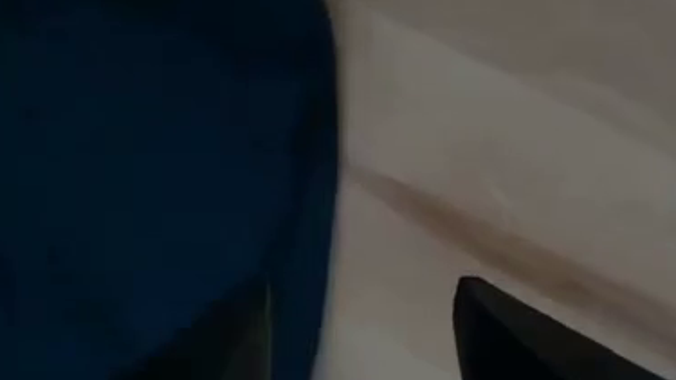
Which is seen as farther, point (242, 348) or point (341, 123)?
point (341, 123)

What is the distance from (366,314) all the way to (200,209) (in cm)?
7.0

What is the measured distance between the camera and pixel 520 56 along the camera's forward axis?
0.188 m

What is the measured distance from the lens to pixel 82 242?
222 millimetres

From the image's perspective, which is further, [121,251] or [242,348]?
[121,251]

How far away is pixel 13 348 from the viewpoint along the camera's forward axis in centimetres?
23.0

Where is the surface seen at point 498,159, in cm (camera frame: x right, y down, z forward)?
(5.1, -1.0, 19.1)

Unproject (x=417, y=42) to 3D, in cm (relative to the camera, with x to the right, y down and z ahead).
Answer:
(2.6, -4.9, 19.5)

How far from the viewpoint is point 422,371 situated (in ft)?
0.648

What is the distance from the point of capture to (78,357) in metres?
0.224

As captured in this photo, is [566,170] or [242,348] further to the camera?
[566,170]

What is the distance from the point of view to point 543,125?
7.38 inches

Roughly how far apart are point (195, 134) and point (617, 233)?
14.5 centimetres

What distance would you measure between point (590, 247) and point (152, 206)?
0.152 metres

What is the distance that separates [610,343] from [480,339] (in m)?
0.114

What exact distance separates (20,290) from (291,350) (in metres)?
0.114

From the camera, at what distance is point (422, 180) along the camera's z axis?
0.196 metres

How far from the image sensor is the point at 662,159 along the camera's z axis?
181 millimetres

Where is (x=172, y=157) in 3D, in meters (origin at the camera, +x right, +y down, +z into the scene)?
(-0.061, -0.012, 0.213)

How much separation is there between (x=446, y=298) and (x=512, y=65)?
78 millimetres

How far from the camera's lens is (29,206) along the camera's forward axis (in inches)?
8.92
